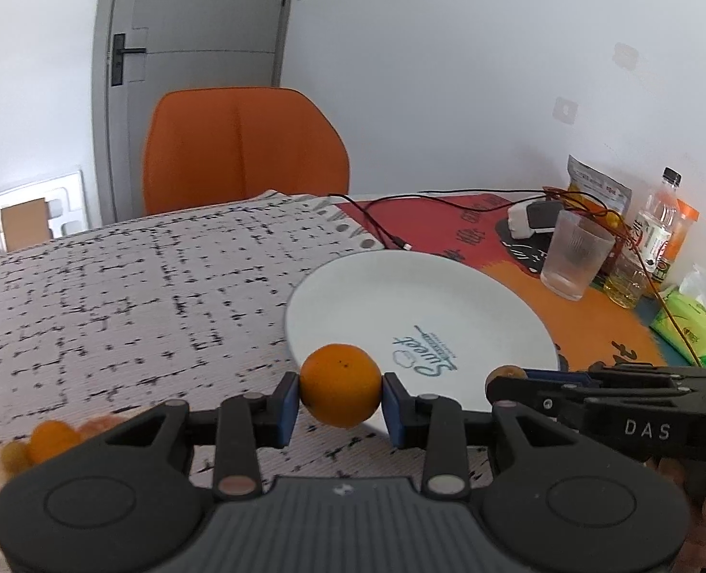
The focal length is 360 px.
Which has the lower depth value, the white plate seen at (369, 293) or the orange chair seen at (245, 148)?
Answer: The white plate.
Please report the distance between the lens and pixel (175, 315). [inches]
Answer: Somewhere near 11 in.
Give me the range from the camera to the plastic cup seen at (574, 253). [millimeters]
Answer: I'd say 387 mm.
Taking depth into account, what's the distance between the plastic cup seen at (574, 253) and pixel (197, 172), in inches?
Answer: ~25 in
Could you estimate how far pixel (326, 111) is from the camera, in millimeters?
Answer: 1276 mm, roughly.
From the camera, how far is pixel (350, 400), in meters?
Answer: It's 0.13 m away.
